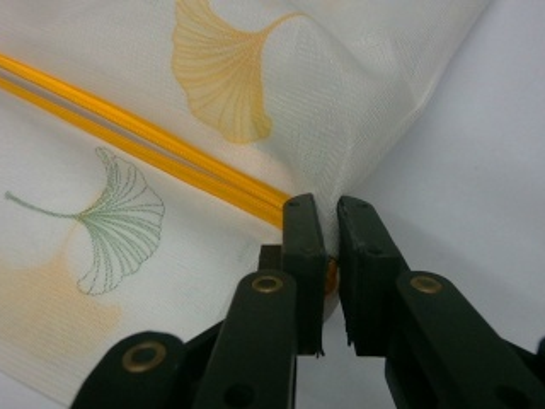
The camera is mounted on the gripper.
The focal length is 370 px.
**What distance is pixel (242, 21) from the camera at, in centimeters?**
approx. 13.9 cm

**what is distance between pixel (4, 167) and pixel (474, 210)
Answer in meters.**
approx. 0.181 m

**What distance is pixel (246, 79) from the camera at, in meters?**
approx. 0.131 m

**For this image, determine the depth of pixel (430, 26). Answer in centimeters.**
approx. 13.5 cm

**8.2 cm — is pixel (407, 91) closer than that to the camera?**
no

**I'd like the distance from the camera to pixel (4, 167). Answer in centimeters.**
approx. 14.9 cm

